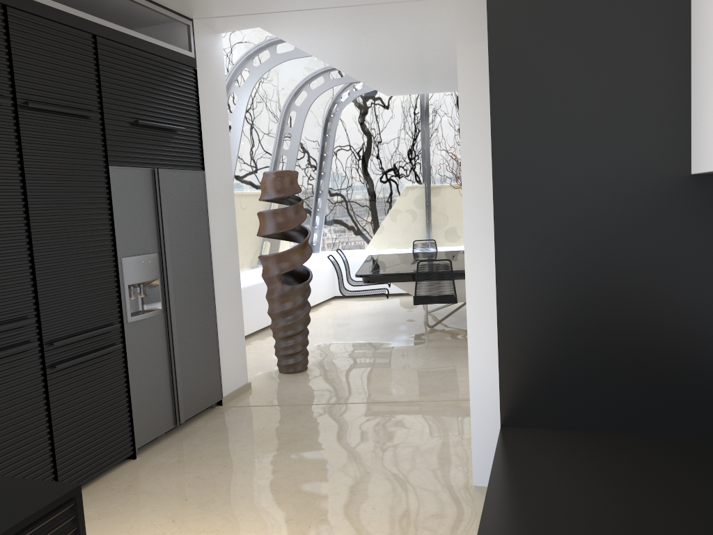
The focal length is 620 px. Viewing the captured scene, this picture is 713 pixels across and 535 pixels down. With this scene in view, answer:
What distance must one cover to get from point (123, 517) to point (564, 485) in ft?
8.21

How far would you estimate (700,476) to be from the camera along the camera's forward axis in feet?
4.45

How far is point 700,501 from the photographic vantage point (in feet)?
4.11

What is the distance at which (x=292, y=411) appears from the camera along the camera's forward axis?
4.57 m

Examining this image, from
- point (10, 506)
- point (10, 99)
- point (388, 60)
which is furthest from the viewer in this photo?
point (388, 60)

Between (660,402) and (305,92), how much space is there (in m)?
7.39

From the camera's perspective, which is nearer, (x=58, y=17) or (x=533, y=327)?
(x=533, y=327)

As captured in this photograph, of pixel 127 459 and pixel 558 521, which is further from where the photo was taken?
pixel 127 459

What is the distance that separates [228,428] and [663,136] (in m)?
3.53

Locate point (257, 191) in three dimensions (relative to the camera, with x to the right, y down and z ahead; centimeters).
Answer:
(-126, -97, 789)

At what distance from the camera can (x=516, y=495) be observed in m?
1.32

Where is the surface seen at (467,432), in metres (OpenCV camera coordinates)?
(0.71, 1.06, 3.96)

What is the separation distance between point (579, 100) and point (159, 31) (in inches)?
154

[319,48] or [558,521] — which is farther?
[319,48]

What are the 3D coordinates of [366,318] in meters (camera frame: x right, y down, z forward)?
(0.13, 0.67, 8.14)

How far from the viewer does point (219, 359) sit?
4.76 metres

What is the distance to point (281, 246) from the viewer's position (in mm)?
9100

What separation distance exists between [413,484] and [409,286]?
144 inches

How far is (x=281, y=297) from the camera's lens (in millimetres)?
5454

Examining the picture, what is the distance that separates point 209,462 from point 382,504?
1204 mm

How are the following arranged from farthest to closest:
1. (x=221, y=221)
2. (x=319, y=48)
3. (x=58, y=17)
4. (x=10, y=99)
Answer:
(x=319, y=48)
(x=221, y=221)
(x=58, y=17)
(x=10, y=99)

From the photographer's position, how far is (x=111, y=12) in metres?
4.25

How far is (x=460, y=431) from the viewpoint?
3.98 metres
